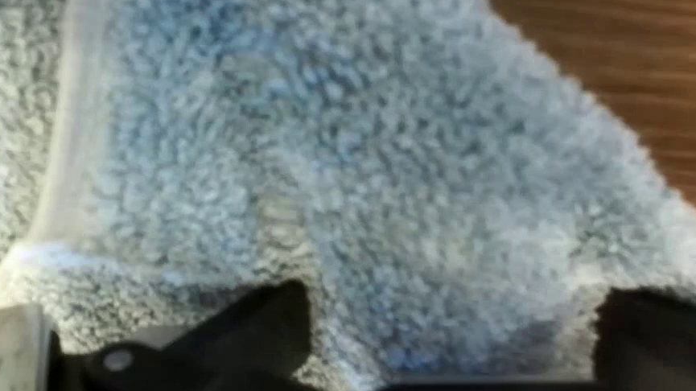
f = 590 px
the spot at pixel x=462, y=28 or the spot at pixel x=296, y=263 in front ... the spot at pixel x=462, y=28
sensor-to-spot at pixel x=96, y=32 distance ... 10.8 cm
the spot at pixel x=612, y=144 distance from lens ... 11.4 cm
